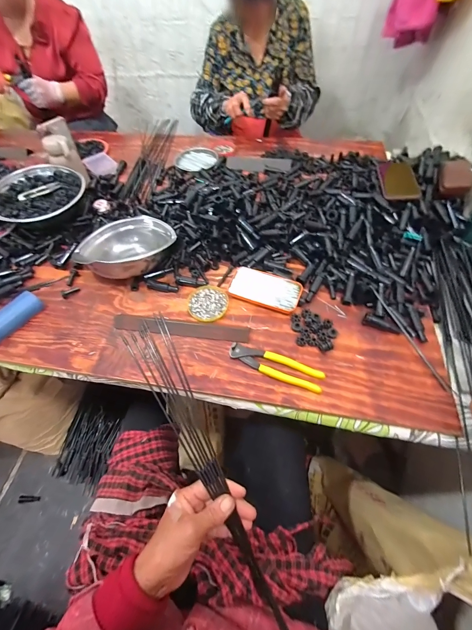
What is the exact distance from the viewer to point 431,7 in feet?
3.146

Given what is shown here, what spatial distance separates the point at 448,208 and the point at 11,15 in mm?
1575

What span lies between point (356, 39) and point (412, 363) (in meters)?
1.665

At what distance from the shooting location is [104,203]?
0.741 m

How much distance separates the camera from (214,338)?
0.552m

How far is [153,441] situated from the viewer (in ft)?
1.986

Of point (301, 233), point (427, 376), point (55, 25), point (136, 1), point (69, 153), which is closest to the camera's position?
point (427, 376)

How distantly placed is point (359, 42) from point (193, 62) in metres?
0.851

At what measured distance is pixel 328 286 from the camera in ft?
1.952

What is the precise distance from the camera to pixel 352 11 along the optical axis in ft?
4.236

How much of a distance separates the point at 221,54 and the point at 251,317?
3.699 feet

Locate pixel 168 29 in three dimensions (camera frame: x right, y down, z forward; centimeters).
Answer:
(-34.7, -145.0, 139.5)

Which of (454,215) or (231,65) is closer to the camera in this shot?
(454,215)

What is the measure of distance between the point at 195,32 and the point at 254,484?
1994 millimetres

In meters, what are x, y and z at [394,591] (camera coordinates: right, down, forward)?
(0.232, 0.406, 0.431)

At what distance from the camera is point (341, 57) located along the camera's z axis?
144.6cm

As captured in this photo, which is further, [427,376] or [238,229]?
[238,229]

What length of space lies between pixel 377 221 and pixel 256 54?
0.878 meters

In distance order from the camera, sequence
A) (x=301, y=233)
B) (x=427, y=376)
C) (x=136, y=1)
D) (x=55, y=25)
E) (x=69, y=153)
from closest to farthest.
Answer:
(x=427, y=376) < (x=301, y=233) < (x=69, y=153) < (x=55, y=25) < (x=136, y=1)

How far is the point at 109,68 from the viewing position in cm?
154.5

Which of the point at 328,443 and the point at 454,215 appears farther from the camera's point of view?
the point at 328,443

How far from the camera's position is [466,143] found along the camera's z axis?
891 mm

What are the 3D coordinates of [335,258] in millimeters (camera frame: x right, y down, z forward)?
(212, -120, 609)
